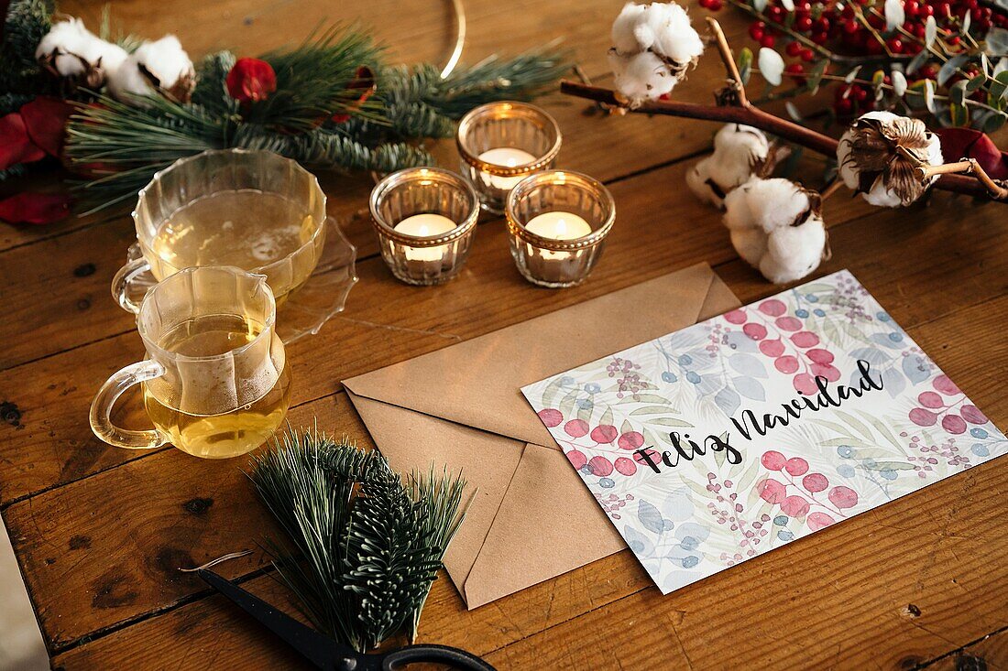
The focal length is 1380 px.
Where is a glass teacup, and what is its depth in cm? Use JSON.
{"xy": [227, 221], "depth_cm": 73.8}
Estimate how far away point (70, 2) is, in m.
0.910
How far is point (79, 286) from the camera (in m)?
0.752
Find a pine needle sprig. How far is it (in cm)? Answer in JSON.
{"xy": [354, 533], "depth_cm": 62.3}
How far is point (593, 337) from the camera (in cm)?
72.8
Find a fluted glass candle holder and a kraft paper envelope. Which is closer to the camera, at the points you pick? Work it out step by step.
Fluted glass candle holder: at (424, 222), depth ≈ 75.6 cm
Kraft paper envelope: at (513, 437), depth ≈ 68.4 cm
Depths: 68.4 < 75.6
Closer: kraft paper envelope
